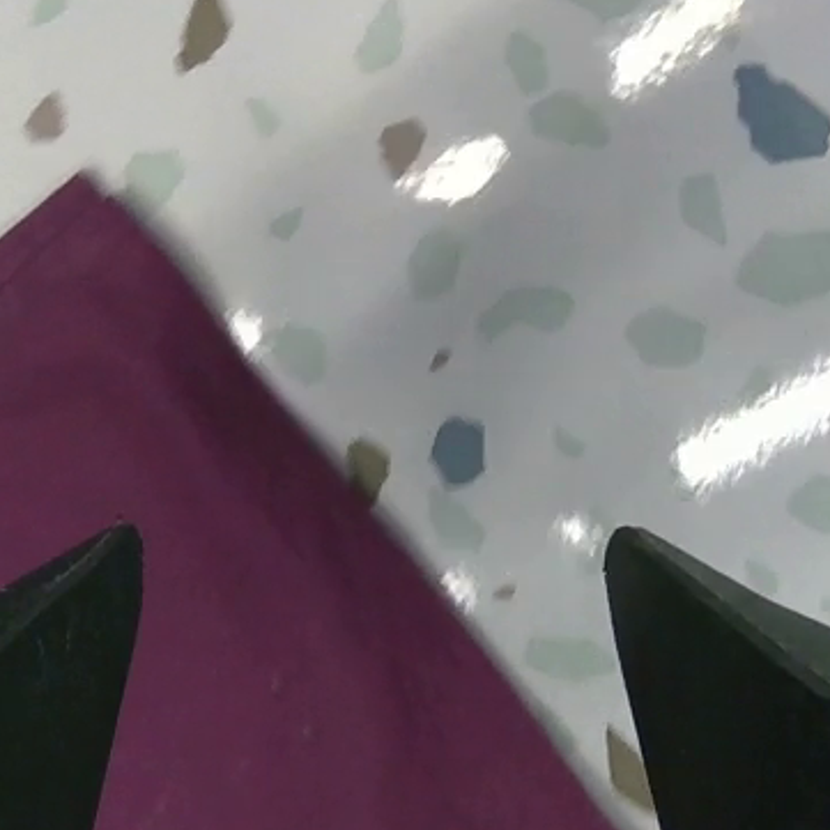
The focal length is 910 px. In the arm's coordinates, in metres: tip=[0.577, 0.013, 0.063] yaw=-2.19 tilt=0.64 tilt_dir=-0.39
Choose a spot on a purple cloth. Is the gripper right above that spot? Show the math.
Purple cloth: pixel (341, 805)
Spot straight below the gripper: (412, 469)
Offset right in the picture ≈ -0.018 m
Offset up in the picture ≈ -0.089 m
Picture right, in the arm's axes = (cos(yaw), sin(yaw)) = (cos(-2.19), sin(-2.19)) = (-0.580, -0.814)
Picture up, in the arm's axes = (-sin(yaw), cos(yaw)) = (0.814, -0.580)
Move = offset right · picture right + offset up · picture up = -0.018 · (-0.580, -0.814) + (-0.089) · (0.814, -0.580) = (-0.062, 0.066) m
Goal = tip + move = (0.577, 0.013) + (-0.062, 0.066) = (0.515, 0.079) m
Length of the move = √((-0.062)² + 0.066²) = 0.091 m
Lined up (within 0.02 m)? 0.091 ≥ 0.02, so no
